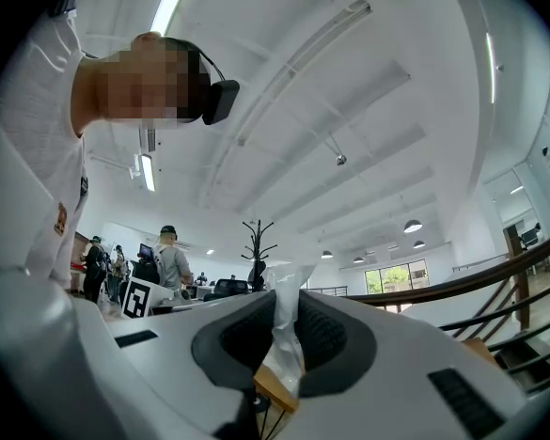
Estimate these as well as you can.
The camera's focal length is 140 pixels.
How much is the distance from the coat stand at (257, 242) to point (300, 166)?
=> 301.2 cm
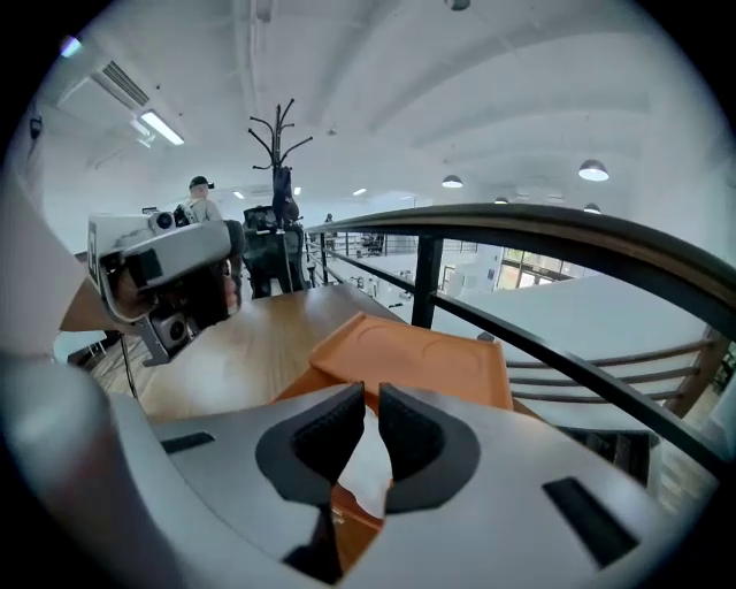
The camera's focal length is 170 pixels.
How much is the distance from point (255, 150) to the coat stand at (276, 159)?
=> 473.9 cm
